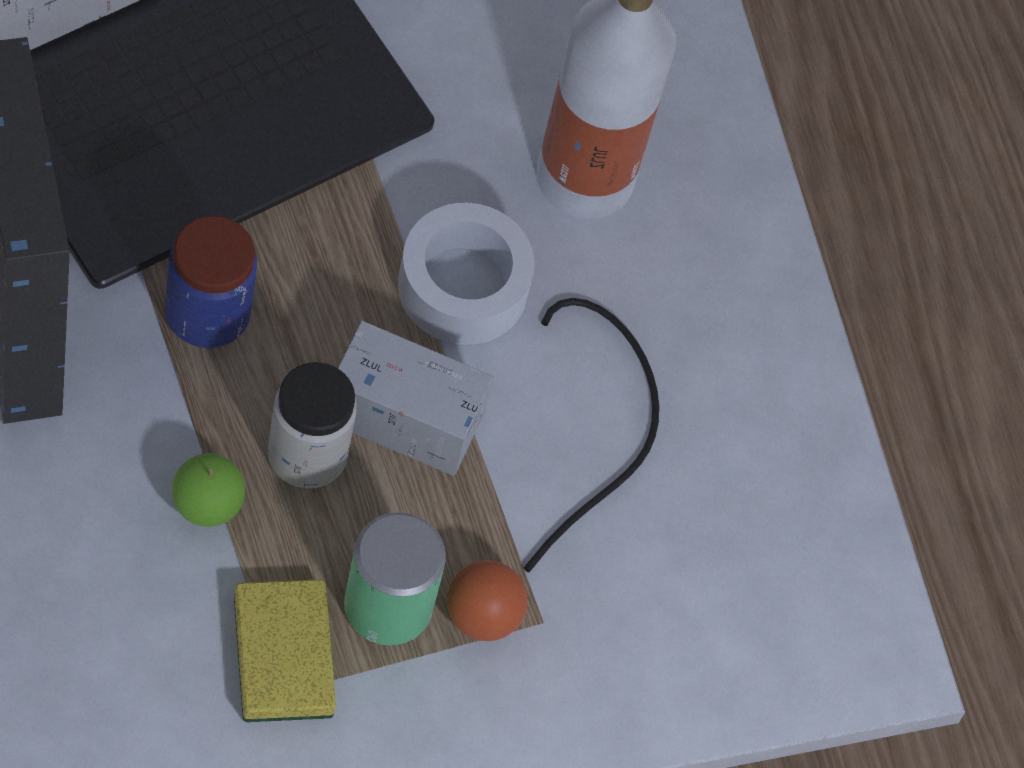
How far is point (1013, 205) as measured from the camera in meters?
4.321

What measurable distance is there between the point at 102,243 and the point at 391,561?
423 mm

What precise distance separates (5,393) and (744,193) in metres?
0.692

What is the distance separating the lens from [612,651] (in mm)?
3276

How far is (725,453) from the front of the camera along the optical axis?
3372 mm

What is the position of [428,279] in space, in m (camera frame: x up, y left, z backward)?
(0.089, 0.071, -3.356)

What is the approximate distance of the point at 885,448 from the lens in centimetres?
416.6

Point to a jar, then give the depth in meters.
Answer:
(210, 282), 3.257 meters

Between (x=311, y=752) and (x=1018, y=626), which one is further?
(x=1018, y=626)

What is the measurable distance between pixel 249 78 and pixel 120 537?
45.4 centimetres

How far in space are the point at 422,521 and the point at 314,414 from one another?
0.127 meters

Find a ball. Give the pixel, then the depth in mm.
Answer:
(487,600), 3211 mm

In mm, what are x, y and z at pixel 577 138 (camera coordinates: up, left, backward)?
(209, -56, -3350)

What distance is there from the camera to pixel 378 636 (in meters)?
3.233

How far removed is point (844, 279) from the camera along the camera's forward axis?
4253mm

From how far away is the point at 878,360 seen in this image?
4.213m

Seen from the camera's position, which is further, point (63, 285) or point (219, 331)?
point (219, 331)

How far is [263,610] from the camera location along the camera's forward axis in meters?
3.225
